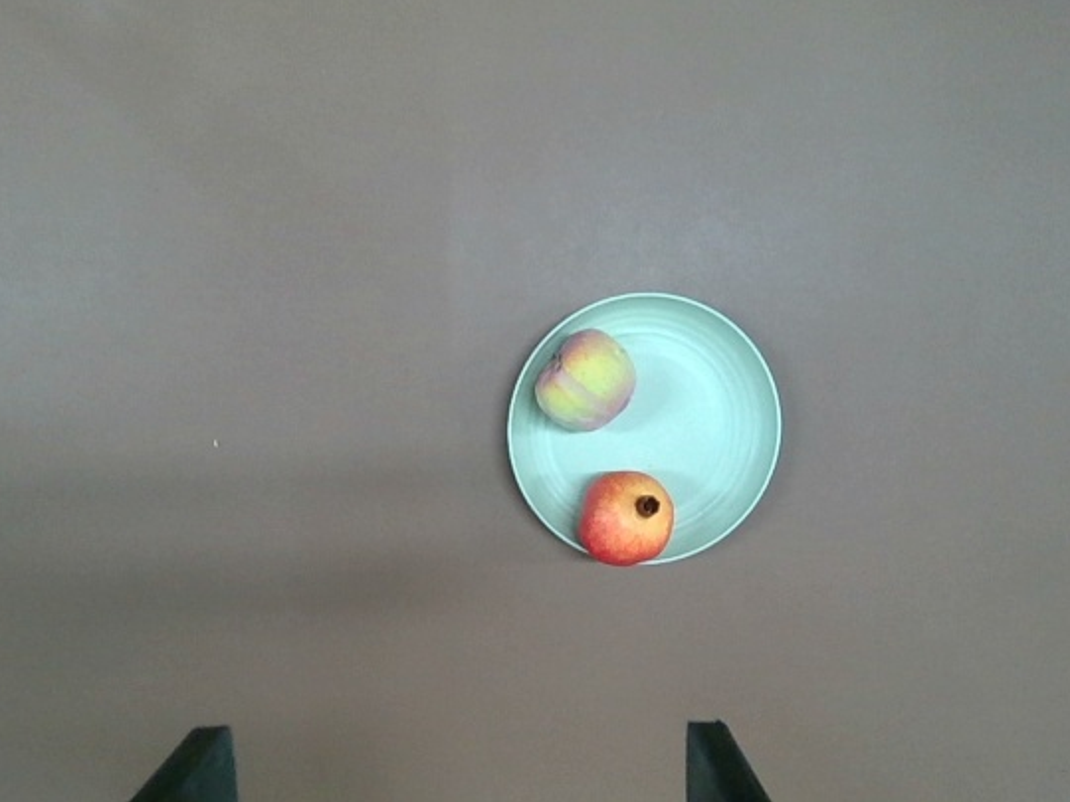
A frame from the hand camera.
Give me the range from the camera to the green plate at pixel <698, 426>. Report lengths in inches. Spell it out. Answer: Twenty-five inches.
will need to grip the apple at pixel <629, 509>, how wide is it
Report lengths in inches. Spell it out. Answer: Three inches.
